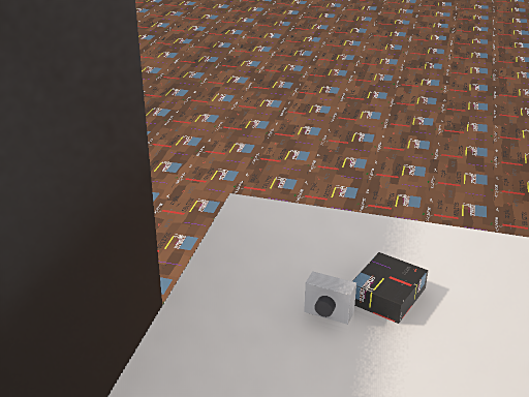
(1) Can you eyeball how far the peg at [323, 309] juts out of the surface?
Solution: 1.5 cm
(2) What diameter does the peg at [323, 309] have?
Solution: 2.9 cm
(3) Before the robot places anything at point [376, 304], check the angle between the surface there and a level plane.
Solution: 90°
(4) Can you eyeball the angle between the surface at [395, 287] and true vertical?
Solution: 90°
